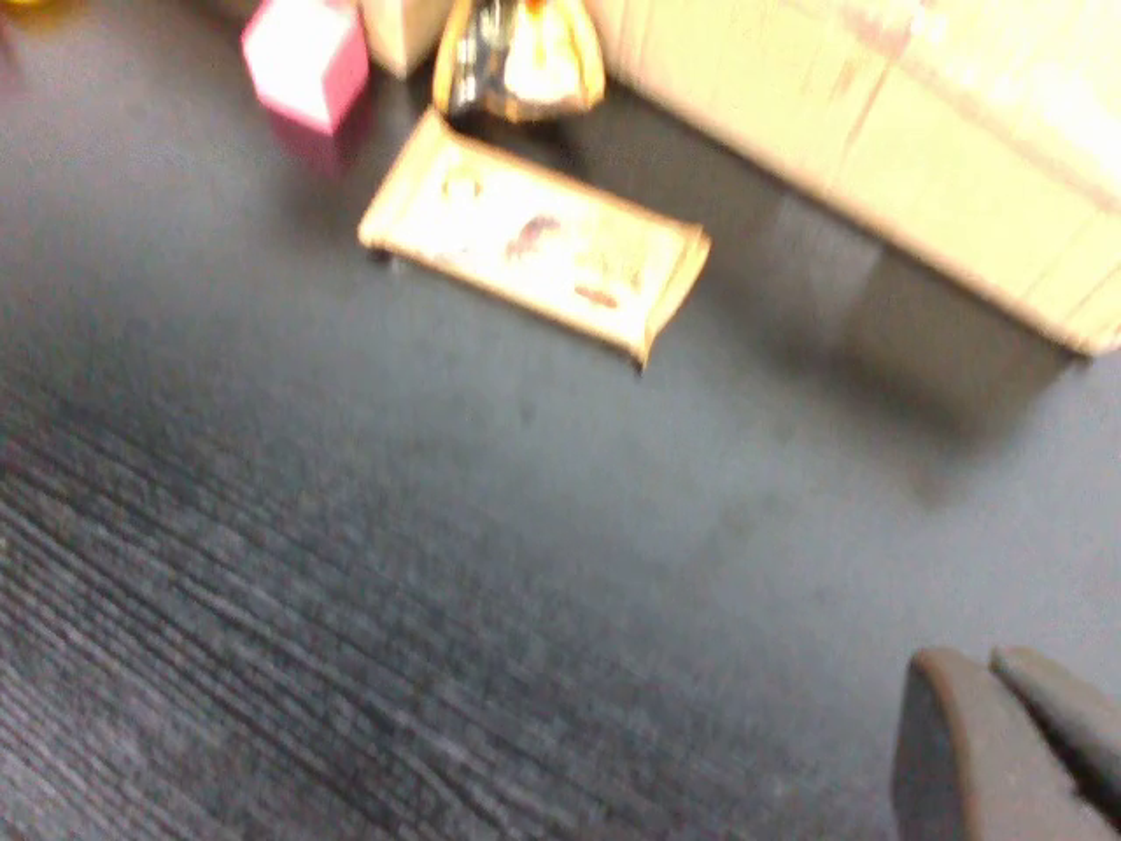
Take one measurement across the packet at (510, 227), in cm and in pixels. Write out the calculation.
True size ~ 14.0 cm
Edges: (390, 174), (679, 303)
Size in the image = sqrt((679 - 390)**2 + (303 - 174)**2) = 316 px
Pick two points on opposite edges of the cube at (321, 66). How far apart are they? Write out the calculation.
True size ~ 5.3 cm
Edges: (249, 66), (368, 66)
Size in the image = 368 - 249 = 119 px
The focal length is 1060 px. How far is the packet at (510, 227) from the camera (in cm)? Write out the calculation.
Depth = focal length * true size / size in the image = 1060 * 14.0 / 316 = 47.0 cm
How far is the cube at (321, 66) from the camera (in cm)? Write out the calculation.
Depth = focal length * true size / size in the image = 1060 * 5.3 / 119 = 47.2 cm
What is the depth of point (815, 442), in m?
0.449
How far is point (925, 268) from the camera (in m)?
0.481
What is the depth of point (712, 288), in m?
0.471
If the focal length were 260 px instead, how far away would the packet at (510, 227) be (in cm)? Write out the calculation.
Depth = focal length * true size / size in the image = 260 * 14.0 / 316 = 11.5 cm
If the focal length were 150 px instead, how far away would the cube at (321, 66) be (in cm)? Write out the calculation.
Depth = focal length * true size / size in the image = 150 * 5.3 / 119 = 6.7 cm
